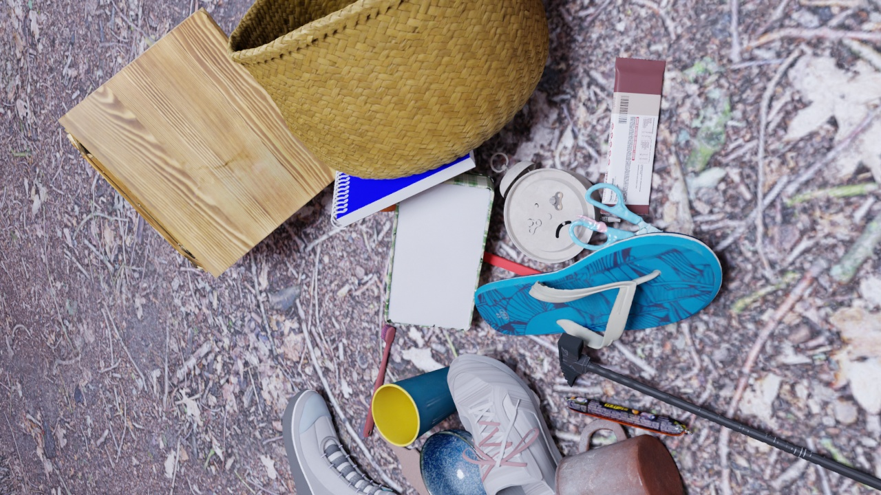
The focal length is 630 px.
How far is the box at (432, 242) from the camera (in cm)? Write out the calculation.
Edge pixels: (461, 174), (435, 327)
True span across the line of sight ≈ 19.0 cm
Apparent span = sqrt((461 - 435)^2 + (327 - 174)^2) = 155 px
Distance = focal length * true span / apparent span = 630 * 19.0 / 155 = 77.2 cm
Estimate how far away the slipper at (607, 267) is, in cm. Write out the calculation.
Edge pixels: (490, 326), (718, 259)
True span across the line of sight ≈ 25.5 cm
Apparent span = sqrt((718 - 490)^2 + (326 - 259)^2) = 238 px
Distance = focal length * true span / apparent span = 630 * 25.5 / 238 = 67.5 cm
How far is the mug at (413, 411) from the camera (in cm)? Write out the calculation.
Edge pixels: (374, 422), (453, 400)
True span across the line of sight ≈ 10.6 cm
Apparent span = sqrt((453 - 374)^2 + (422 - 400)^2) = 82 px
Distance = focal length * true span / apparent span = 630 * 10.6 / 82 = 81.4 cm
